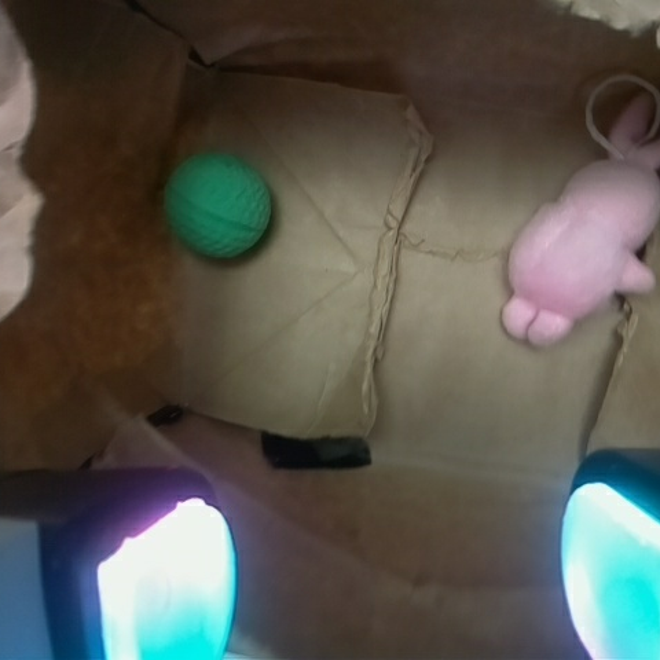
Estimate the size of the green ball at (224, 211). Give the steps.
Real span ~ 4.0 cm
Edge pixels: (179, 166), (255, 242)
Span in pixels = sqrt((255 - 179)**2 + (242 - 166)**2) = 107 px
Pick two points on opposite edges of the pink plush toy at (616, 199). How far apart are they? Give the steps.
Real span ~ 10.4 cm
Edge pixels: (542, 344), (659, 118)
Span in pixels = sqrt((659 - 542)**2 + (344 - 118)**2) = 254 px
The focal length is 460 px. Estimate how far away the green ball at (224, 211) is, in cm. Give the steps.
Depth = focal length * real span / span in pixels = 460 * 4.0 / 107 = 17.2 cm
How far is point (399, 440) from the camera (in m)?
0.205
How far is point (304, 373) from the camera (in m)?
0.205
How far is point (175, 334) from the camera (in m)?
0.207
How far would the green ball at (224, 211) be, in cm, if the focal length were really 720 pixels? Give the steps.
Depth = focal length * real span / span in pixels = 720 * 4.0 / 107 = 26.9 cm
